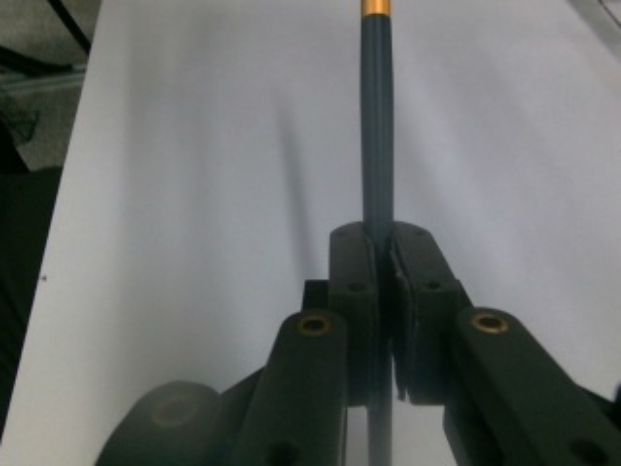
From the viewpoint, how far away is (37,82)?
1279mm

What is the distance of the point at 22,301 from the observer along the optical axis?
27.7cm

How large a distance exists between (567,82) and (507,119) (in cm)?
4.7

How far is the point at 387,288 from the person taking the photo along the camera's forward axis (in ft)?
0.29

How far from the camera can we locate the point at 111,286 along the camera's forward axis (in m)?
0.18

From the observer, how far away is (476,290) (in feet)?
0.54

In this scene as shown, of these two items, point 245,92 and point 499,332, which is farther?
point 245,92

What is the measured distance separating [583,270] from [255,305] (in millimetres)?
135

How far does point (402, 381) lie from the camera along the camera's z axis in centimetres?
8.0

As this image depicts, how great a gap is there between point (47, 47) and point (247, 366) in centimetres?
157.3

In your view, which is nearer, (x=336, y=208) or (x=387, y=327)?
(x=387, y=327)

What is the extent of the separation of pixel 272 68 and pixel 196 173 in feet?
0.26

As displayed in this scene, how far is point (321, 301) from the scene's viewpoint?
0.08 meters

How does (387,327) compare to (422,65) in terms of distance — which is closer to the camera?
(387,327)

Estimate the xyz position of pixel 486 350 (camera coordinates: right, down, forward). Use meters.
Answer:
(0.026, 0.018, 0.061)

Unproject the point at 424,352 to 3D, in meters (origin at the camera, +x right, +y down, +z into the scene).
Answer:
(0.021, 0.022, 0.075)

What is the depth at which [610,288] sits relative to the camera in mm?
161
